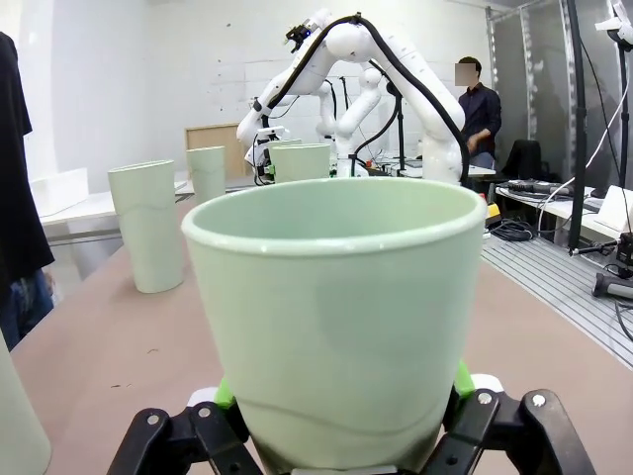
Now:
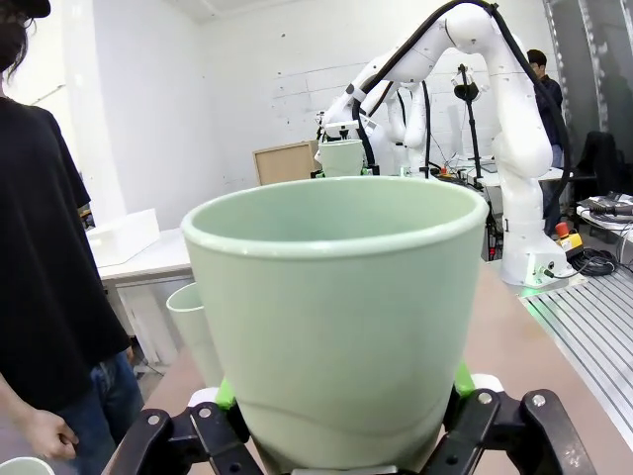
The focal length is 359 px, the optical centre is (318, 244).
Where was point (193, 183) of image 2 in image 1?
[123, 158]
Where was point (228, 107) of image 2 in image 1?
[165, 89]
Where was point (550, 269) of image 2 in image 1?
hidden
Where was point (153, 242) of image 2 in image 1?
[82, 201]
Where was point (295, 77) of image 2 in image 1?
[234, 66]
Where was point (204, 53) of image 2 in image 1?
[149, 34]
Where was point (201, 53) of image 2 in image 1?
[146, 34]
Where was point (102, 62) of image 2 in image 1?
[56, 24]
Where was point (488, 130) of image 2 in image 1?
[412, 134]
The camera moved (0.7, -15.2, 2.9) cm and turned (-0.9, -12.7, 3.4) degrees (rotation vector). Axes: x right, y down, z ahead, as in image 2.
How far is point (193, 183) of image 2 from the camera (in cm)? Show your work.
Match in image 1: (123, 158)
Lens distortion: too large to triangulate
Depth by eye ≈ 274.2 cm
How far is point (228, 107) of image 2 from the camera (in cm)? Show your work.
Match in image 1: (165, 89)
Lens distortion: too large to triangulate
Depth by eye ≈ 338.9 cm
